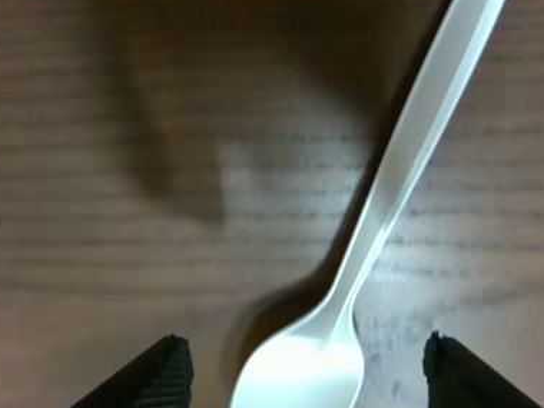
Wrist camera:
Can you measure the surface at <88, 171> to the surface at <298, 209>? 5.2 cm
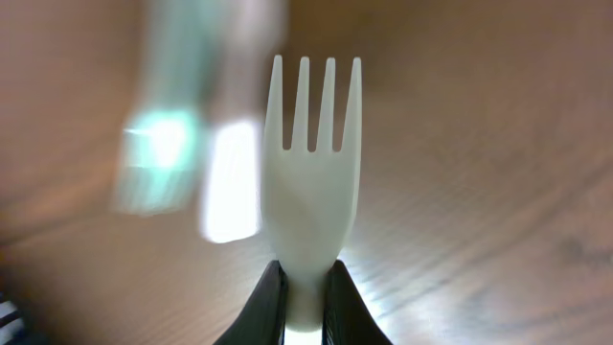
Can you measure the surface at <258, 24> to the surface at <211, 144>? 6.9 cm
